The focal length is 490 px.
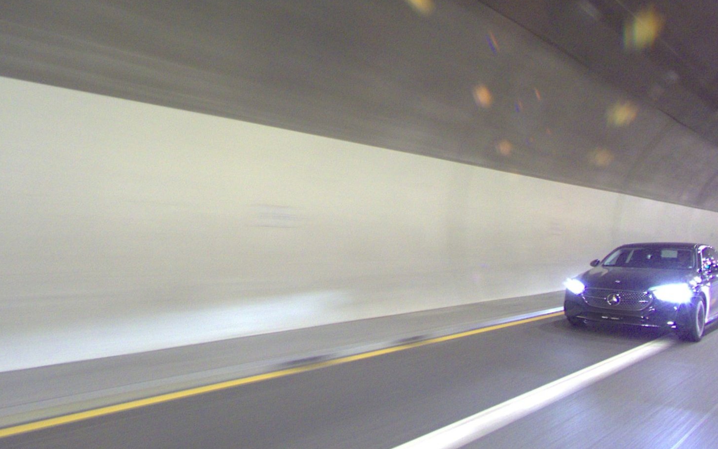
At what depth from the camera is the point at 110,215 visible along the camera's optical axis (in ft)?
18.9

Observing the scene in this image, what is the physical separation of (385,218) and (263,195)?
9.26 ft

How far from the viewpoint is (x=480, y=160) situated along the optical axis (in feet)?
37.1

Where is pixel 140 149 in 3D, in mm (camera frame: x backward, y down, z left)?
(-5967, -911, 2756)

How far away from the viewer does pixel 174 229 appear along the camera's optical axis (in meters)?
6.31

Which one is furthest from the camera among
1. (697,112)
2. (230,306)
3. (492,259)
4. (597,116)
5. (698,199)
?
(698,199)

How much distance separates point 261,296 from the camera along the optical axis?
23.3ft

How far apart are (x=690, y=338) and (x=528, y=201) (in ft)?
19.3

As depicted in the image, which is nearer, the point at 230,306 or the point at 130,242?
the point at 130,242

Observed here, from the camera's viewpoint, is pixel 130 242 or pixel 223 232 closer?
pixel 130 242

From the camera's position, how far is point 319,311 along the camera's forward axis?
7780 mm

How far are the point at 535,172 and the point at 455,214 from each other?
3.51 m

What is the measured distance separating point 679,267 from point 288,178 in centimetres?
675

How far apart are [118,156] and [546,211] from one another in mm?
11627

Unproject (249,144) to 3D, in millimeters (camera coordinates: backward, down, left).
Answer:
(-7065, -1133, 1619)

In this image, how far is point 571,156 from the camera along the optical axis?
1434cm

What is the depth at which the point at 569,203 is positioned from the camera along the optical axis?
1513 centimetres

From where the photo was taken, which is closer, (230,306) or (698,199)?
(230,306)

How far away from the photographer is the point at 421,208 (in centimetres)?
1012

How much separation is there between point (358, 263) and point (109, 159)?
175 inches

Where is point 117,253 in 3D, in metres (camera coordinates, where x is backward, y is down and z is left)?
(-5.75, 0.34, 2.97)

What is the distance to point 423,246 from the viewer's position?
10.1 m

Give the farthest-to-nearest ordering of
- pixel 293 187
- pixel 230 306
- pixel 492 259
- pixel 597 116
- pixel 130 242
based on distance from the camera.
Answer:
pixel 597 116
pixel 492 259
pixel 293 187
pixel 230 306
pixel 130 242
